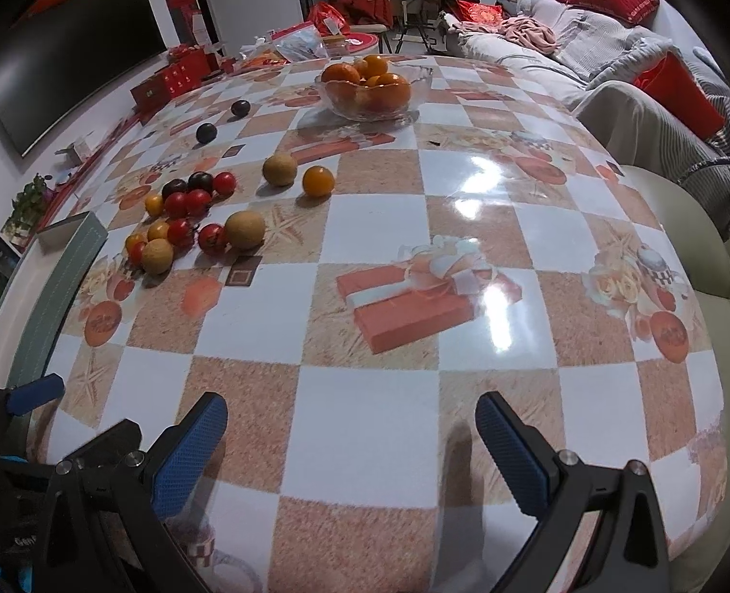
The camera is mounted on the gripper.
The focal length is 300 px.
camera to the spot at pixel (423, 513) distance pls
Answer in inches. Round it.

It's 4 inches away.

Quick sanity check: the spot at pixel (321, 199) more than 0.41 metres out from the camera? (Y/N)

N

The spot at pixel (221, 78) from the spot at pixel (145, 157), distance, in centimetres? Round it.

approx 71 centimetres

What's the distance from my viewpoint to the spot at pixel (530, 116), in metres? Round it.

About 0.28 metres.

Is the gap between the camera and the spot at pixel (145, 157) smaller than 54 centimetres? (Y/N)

Y

